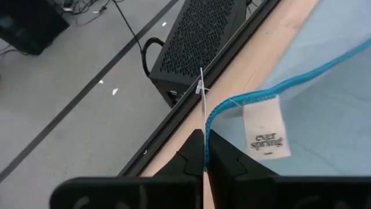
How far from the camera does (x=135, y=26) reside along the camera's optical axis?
1.673 metres

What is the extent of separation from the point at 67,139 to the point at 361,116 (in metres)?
1.550

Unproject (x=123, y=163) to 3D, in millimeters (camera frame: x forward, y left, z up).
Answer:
(1167, 394, -361)

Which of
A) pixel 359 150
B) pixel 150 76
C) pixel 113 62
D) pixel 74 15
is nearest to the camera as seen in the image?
pixel 359 150

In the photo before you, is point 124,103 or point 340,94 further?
point 124,103

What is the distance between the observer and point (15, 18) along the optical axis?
5.046 feet

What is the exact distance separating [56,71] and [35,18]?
494 millimetres

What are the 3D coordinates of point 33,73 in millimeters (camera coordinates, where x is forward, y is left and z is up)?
(1704, 1405, 300)

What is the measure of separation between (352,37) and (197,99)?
0.856ft

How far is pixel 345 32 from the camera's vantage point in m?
0.297

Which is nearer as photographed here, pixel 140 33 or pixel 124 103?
pixel 124 103

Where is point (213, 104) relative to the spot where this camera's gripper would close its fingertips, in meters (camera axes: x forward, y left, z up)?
(0.182, -0.031, 0.022)

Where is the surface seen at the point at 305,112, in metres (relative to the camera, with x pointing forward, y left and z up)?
(0.259, -0.164, -0.009)

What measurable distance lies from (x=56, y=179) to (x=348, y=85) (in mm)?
1532

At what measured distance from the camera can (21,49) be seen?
167.9 cm

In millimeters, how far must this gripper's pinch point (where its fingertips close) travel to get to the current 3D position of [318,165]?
202

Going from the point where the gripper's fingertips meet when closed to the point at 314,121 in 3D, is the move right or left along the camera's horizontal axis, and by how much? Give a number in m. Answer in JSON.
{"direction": "right", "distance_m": 0.162}

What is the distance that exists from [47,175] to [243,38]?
150.1 cm

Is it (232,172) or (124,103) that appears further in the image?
(124,103)

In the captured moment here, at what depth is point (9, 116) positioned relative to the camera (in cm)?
155.3

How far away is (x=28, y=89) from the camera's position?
1.631 meters

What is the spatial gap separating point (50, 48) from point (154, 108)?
1341 mm

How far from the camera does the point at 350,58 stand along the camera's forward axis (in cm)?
27.8

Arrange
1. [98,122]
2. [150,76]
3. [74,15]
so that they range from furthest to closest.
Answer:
[74,15]
[98,122]
[150,76]

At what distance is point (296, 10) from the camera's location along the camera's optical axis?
33.4 cm

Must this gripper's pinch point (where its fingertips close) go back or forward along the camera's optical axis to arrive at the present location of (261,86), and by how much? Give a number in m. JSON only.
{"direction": "forward", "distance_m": 0.177}

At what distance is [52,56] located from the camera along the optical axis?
1.748 metres
